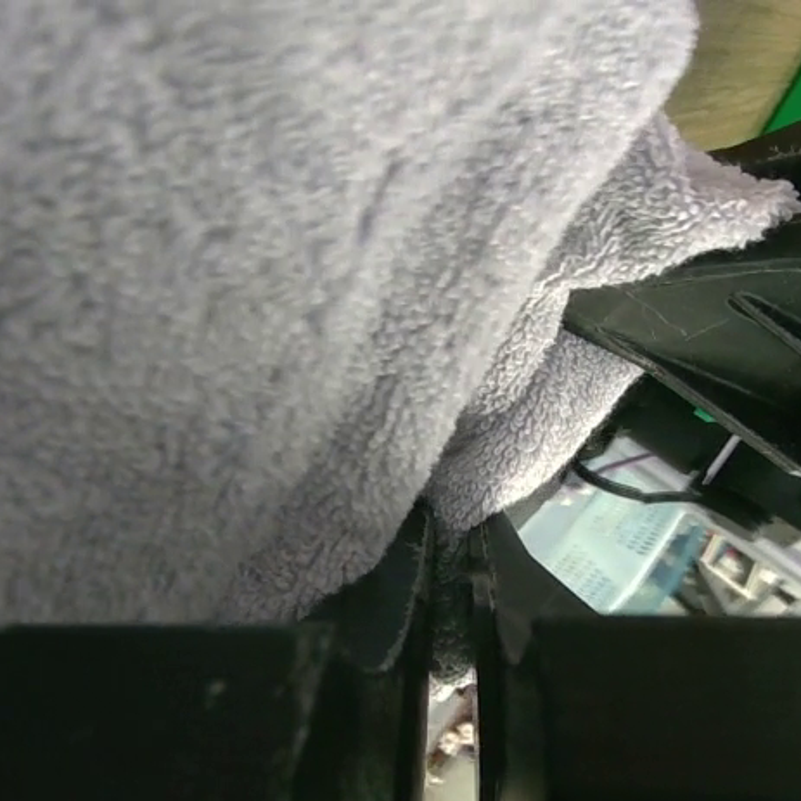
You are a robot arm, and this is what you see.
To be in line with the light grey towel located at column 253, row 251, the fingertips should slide 2cm left.
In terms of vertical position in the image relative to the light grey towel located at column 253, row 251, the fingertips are further down.
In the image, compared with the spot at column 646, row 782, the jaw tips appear higher.
